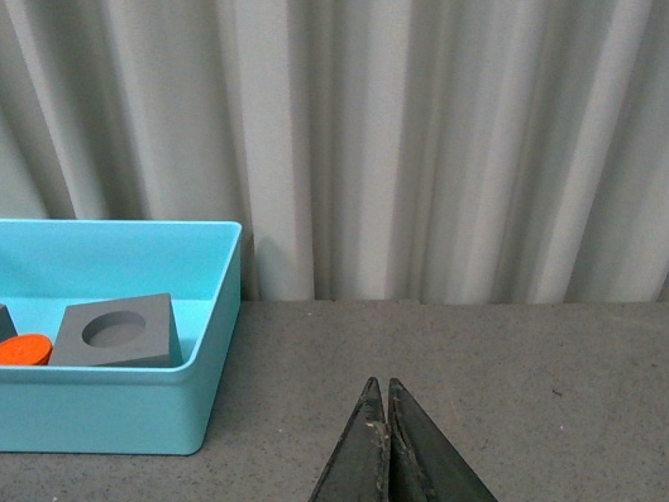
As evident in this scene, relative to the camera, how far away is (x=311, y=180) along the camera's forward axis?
55.1 centimetres

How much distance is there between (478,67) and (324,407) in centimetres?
36.0

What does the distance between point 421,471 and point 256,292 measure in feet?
1.826

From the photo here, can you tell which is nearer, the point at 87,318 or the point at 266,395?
the point at 87,318

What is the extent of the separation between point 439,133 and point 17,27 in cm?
41.3

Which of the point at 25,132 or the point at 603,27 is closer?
the point at 603,27

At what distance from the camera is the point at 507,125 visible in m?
0.508

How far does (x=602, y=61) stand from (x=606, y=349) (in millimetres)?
288

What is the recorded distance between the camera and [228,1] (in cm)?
47.7

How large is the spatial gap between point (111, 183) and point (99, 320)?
19.9 centimetres

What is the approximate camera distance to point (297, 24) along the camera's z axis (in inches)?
18.20

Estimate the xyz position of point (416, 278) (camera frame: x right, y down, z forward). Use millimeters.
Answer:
(102, 35, 631)

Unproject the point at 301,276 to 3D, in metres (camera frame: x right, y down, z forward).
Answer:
(-0.039, 0.030, 0.591)

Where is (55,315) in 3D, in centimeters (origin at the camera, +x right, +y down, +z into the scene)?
(-31.7, 7.3, 55.9)

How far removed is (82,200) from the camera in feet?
1.770

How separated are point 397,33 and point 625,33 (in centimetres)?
20.4

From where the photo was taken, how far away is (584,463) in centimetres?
39.7

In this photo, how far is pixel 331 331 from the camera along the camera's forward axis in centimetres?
54.8

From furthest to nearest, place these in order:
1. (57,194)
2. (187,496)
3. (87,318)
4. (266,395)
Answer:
(57,194) → (266,395) → (87,318) → (187,496)

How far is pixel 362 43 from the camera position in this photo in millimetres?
491

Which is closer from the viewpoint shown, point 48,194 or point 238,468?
point 238,468

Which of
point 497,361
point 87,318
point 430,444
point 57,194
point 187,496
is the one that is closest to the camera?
point 430,444

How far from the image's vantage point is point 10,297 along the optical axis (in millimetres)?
584
